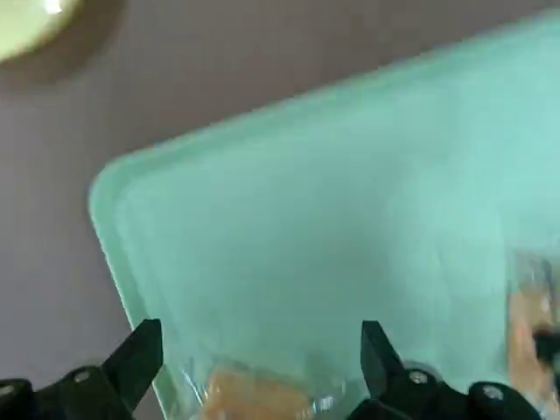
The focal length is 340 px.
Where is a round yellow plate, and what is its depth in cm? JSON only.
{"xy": [30, 22], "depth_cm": 22.9}
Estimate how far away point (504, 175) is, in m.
0.23
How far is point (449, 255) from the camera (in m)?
0.23
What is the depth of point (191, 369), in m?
0.25
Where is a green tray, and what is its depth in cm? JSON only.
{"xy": [376, 196], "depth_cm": 23.3}
